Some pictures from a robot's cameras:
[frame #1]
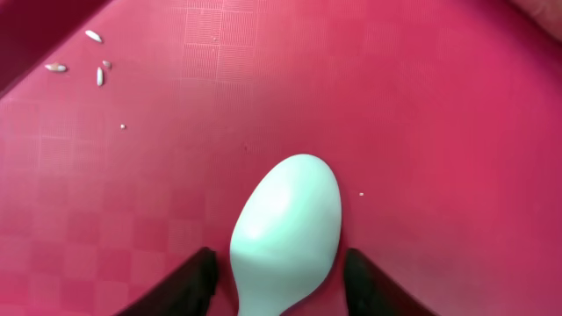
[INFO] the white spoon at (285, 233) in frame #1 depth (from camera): 9.0 cm
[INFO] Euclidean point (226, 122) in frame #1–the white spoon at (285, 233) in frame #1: 4.2 cm
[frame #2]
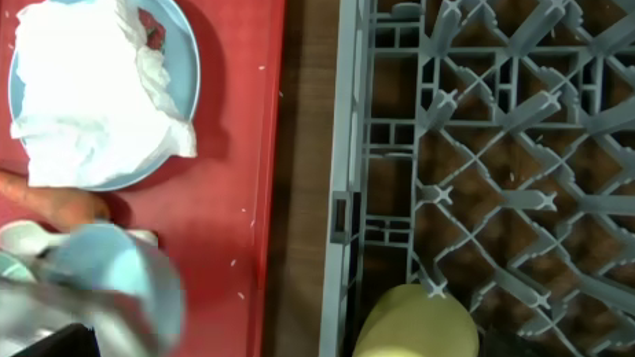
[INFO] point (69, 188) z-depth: 36.1 cm
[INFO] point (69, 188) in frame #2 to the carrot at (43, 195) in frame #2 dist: 2.2 cm
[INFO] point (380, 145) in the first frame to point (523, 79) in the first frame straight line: 5.4 cm
